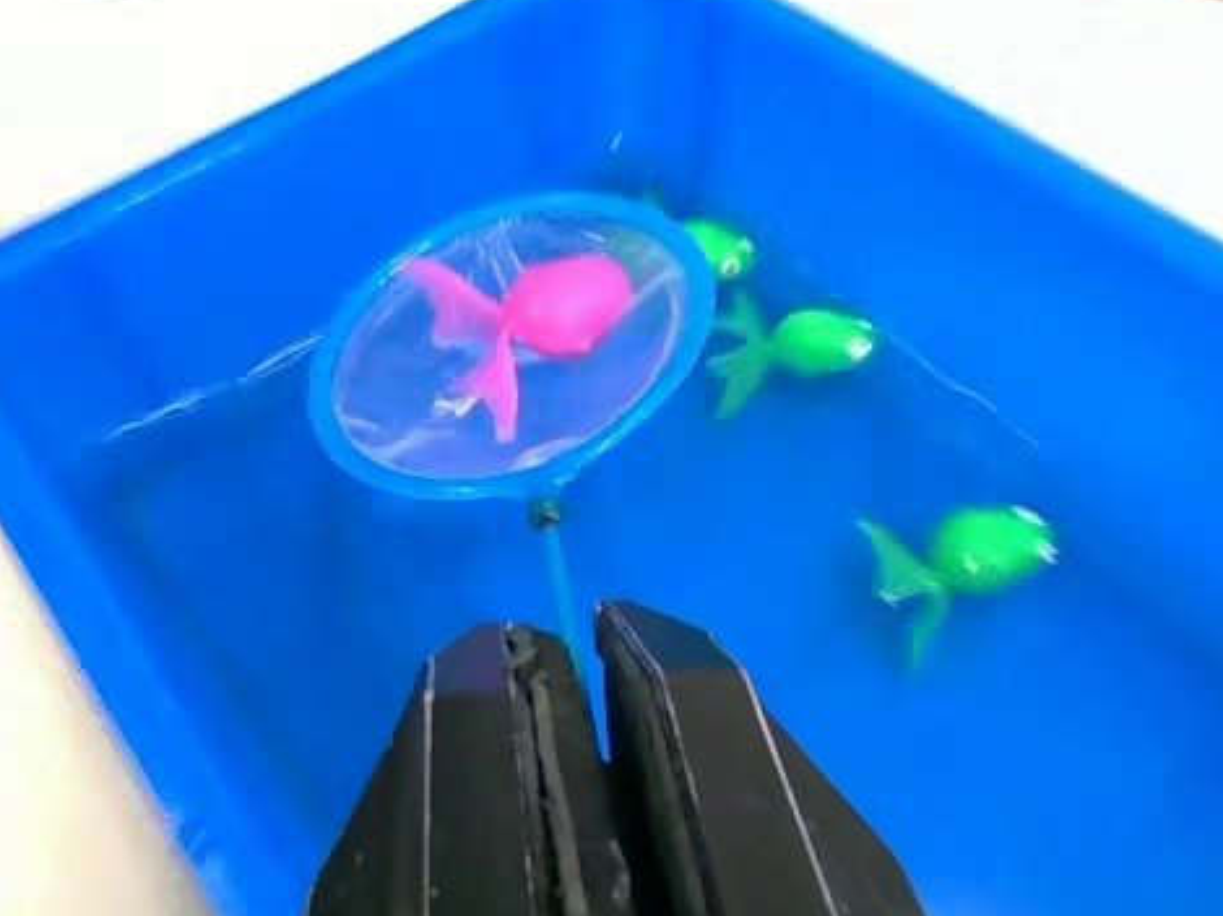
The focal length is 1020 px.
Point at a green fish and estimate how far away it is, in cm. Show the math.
Location: (992, 547)
Edge pixels: (879, 597), (1040, 517)
Size in the image = √((1040 − 879)² + (597 − 517)²) = 180 px
True size ≈ 3.5 cm
Depth = focal length × true size ÷ size in the image = 1020 × 3.5 ÷ 180 = 19.8 cm
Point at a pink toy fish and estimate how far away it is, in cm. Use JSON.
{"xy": [563, 305], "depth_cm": 18.9}
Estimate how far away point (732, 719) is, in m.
0.070
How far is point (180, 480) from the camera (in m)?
0.241
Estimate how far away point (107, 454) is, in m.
0.243
